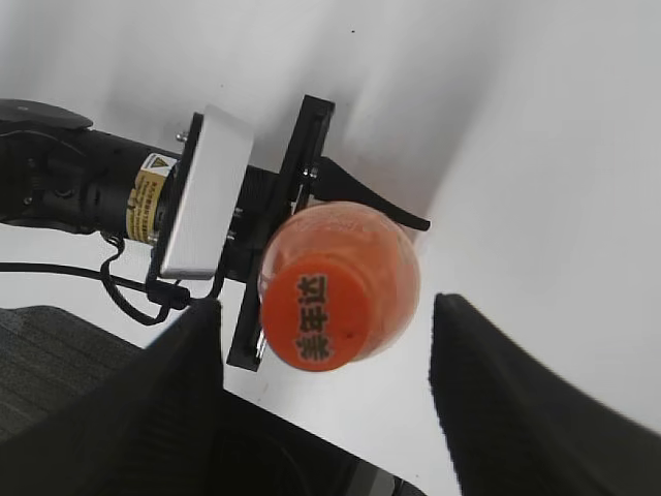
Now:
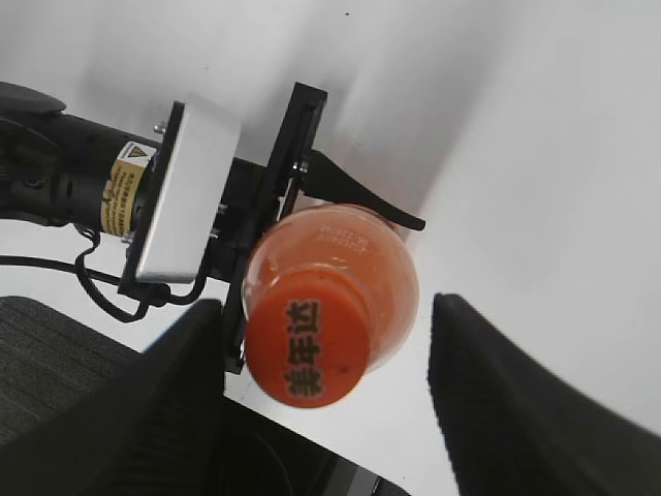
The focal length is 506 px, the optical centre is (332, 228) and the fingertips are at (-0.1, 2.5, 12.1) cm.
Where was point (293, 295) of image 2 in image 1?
[303, 271]
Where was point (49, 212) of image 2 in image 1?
[78, 220]
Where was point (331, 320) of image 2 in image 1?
[337, 292]
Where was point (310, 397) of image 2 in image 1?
[319, 361]
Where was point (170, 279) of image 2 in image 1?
[192, 275]
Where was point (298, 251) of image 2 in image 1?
[308, 238]
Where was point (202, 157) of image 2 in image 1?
[220, 161]
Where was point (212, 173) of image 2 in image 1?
[228, 178]
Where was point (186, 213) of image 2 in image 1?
[206, 213]
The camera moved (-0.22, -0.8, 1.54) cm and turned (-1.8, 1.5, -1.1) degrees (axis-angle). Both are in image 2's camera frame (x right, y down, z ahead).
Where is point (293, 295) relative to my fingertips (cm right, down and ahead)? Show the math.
In image 1: (303, 271)
Lens distortion: small
Without the rotation = (303, 271) rotated by (1.8, -1.5, 1.1) degrees = (289, 254)
Parallax in y = 254 − 295 = -41 px
Pixels from centre = 254 − 228 = 26 px
Depth = (focal length × move down − pixels from centre × move ahead) ÷ parallax = (506 × (-0.8) − 26 × 1.54) ÷ (-41) = (-404.8 − 40.04) ÷ (-41) = -444.84 ÷ (-41) = 10.8 cm
Right of the camera = (x − centre x) × depth ÷ focal length = (293 − 332) × 10.8 ÷ 506 = -0.8 cm
Down from the camera = (y − centre y) × depth ÷ focal length = (295 − 228) × 10.8 ÷ 506 = 1.4 cm
Offset = (right, down, depth) − fingertips = (-0.8, 1.4, 10.8) − (-0.1, 2.5, 12.1) = (-0.7, -1.1, -1.3) cm
Would the fingertips close on that exact spot? maybe
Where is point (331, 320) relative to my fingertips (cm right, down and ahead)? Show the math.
In image 1: (337, 292)
Lens distortion: small
Without the rotation = (337, 292) rotated by (1.8, -1.5, 1.1) degrees = (323, 276)
Parallax in y = 276 − 320 = -44 px
Pixels from centre = 276 − 228 = 48 px
Depth = (focal length × move down − pixels from centre × move ahead) ÷ parallax = (506 × (-0.8) − 48 × 1.54) ÷ (-44) = (-404.8 − 73.92) ÷ (-44) = -478.72 ÷ (-44) = 10.9 cm
Right of the camera = (x − centre x) × depth ÷ focal length = (331 − 332) × 10.9 ÷ 506 = 0.0 cm
Down from the camera = (y − centre y) × depth ÷ focal length = (320 − 228) × 10.9 ÷ 506 = 2.0 cm
Offset = (right, down, depth) − fingertips = (0.0, 2.0, 10.9) − (-0.1, 2.5, 12.1) = (0.1, -0.5, -1.2) cm
Would the fingertips close on that exact spot? maybe
